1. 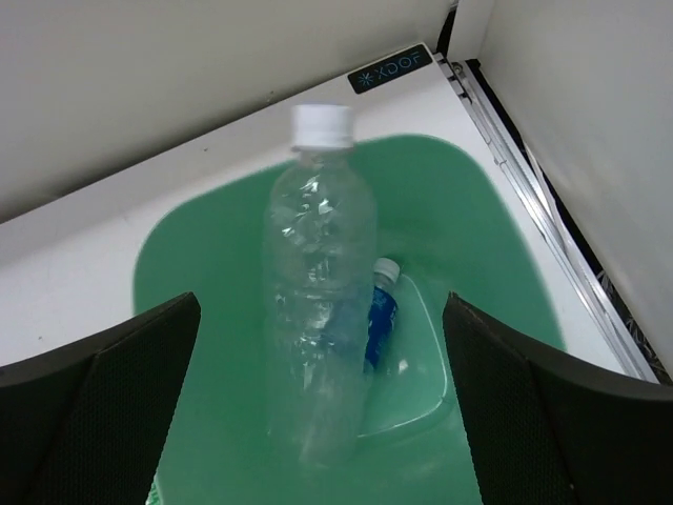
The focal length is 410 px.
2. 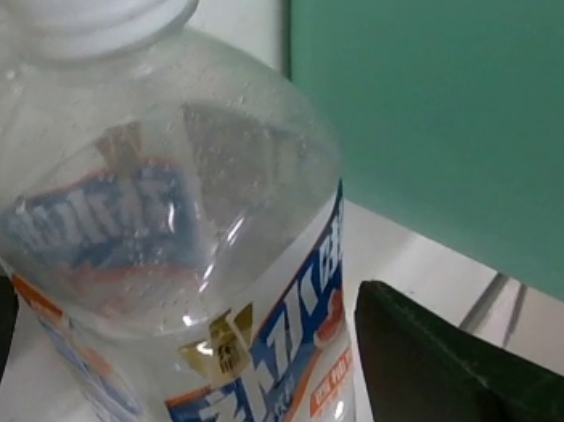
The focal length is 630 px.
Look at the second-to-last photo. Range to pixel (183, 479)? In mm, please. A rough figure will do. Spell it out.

Two hundred twelve millimetres.

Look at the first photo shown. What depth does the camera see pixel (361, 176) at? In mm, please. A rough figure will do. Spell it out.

Two hundred sixty millimetres.

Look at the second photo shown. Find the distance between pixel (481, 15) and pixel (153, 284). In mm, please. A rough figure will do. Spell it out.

One hundred two millimetres.

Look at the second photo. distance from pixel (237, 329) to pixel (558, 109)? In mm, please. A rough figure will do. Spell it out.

Ninety-two millimetres.

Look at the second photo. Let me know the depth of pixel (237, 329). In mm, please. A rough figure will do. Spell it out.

One hundred ten millimetres.

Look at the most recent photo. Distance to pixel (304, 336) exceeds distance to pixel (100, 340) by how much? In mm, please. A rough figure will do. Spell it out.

Twenty-five millimetres.

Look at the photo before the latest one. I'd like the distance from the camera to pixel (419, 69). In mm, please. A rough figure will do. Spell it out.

Five hundred thirty-five millimetres.

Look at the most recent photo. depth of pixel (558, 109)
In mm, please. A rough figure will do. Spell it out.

One hundred fifty-one millimetres.

